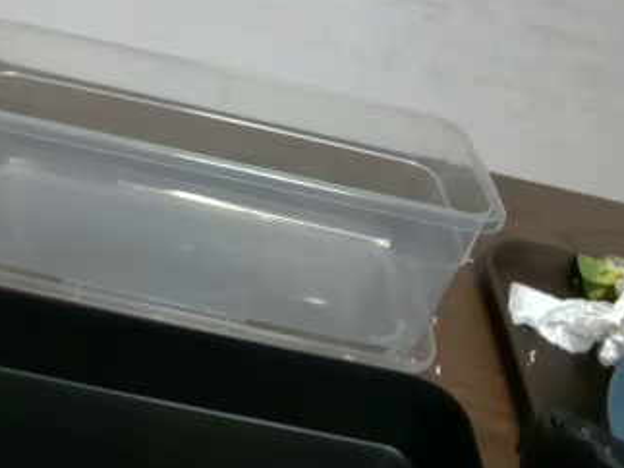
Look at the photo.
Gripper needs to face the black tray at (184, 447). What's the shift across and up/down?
left 2.7 cm, down 14.2 cm
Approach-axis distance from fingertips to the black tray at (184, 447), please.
13.6 cm
